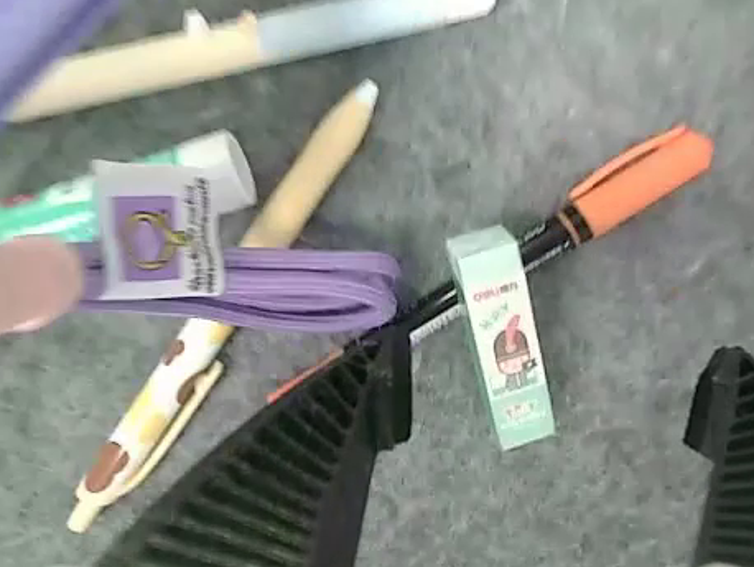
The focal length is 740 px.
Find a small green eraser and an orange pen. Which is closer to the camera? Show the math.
Small green eraser: at (484, 257), depth: about 18.9 cm
Orange pen: at (656, 167), depth: about 21.0 cm
Comparison: 18.9 < 21.0
Answer: small green eraser
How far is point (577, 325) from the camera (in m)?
0.216
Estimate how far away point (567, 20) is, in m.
0.213
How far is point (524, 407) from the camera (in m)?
0.200
